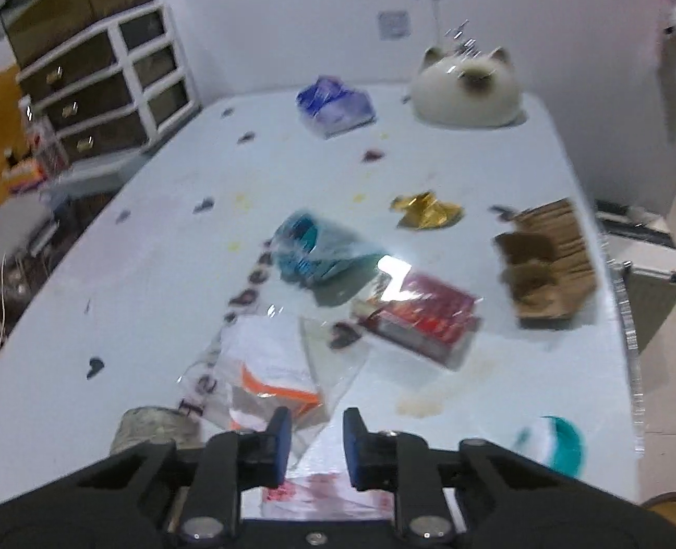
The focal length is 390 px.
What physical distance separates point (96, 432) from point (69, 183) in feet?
2.135

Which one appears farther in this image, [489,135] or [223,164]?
[223,164]

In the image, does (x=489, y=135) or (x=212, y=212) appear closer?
(x=212, y=212)

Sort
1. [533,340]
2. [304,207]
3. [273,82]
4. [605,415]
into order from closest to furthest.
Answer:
[605,415]
[533,340]
[304,207]
[273,82]

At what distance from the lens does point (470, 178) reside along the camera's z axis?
1.465ft

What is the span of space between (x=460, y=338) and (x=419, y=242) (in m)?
0.131

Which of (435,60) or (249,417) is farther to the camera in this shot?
(435,60)

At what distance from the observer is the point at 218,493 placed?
0.198ft

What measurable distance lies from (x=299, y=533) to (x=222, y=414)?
0.824 feet

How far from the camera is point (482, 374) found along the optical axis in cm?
27.1

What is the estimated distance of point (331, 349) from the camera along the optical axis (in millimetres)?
307

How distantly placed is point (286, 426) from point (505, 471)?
0.225 feet

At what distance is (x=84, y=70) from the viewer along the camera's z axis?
562 millimetres

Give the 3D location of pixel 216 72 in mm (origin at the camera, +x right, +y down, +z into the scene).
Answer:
(-267, -470, 774)

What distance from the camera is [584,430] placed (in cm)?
22.2

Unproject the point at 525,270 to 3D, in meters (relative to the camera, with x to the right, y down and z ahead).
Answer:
(0.153, -0.006, 0.292)

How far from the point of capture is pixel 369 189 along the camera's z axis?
454mm

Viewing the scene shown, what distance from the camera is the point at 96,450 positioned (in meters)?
0.264

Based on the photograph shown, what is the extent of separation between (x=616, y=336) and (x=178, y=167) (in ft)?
2.125

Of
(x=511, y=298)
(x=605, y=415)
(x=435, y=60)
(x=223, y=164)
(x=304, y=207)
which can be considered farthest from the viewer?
(x=223, y=164)

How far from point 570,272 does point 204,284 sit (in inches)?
13.76

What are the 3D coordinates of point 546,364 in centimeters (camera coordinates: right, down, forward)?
(16.4, 6.5, 26.6)

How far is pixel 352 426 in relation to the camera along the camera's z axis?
0.110 m
